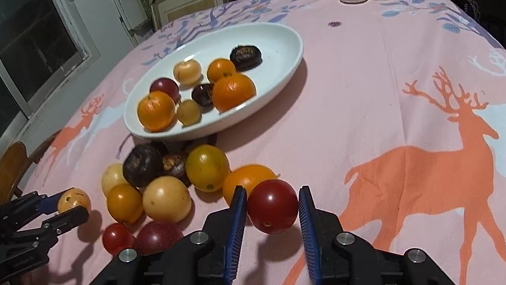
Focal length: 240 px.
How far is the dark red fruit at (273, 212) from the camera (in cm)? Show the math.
Real size ≈ 2.9 cm
Edges: (267, 180), (277, 232)
Size in the image = √((277 − 267)² + (232 − 180)²) = 53 px
Depth = focal length × real size ÷ size in the image = 240 × 2.9 ÷ 53 = 13.1 cm
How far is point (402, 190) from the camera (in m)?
0.15
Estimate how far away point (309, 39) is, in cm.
35.7
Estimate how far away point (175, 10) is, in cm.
138.1
